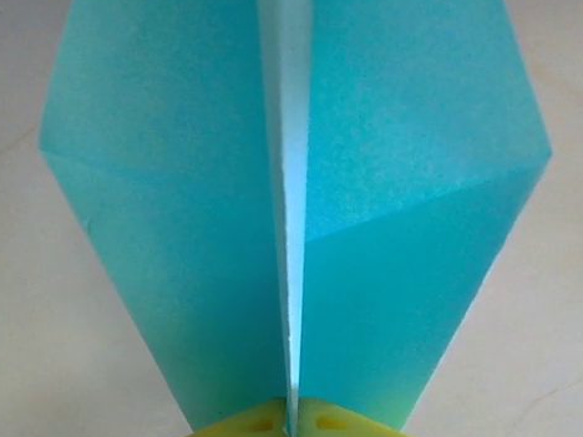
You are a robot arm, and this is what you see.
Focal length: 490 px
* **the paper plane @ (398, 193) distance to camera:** 12 centimetres
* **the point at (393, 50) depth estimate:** 12 centimetres
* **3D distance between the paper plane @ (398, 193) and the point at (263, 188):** 4 centimetres
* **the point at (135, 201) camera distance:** 10 centimetres
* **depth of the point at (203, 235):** 10 centimetres
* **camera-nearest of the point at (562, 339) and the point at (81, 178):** the point at (81, 178)
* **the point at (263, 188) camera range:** 10 centimetres
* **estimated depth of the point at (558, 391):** 14 centimetres
